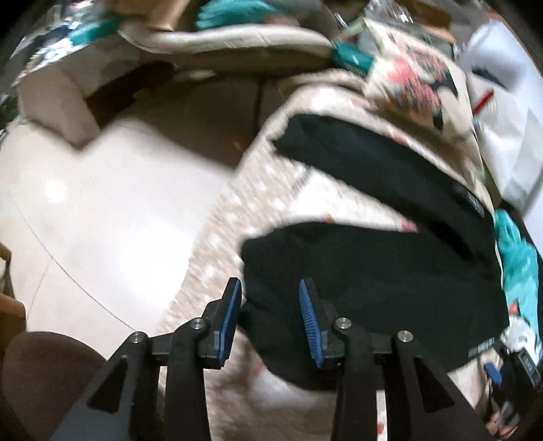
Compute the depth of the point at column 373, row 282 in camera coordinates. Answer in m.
0.159
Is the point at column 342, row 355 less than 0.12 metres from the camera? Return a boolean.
True
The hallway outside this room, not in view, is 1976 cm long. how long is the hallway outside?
The hallway is 1976 cm long.
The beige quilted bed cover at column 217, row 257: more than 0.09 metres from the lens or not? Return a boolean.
True
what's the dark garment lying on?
It's lying on a light-coloured cover with a purple pattern.
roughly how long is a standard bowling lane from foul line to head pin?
It's 60 feet, or about 18.3 m.
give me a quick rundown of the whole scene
A black gripper with blue parts is held over a dark piece of clothing spread on a light patterned cover. A floral pillow and some teal and white items sit toward the top right. Pale floor shows on the left, with more clutter along the back.
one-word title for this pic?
Laundry
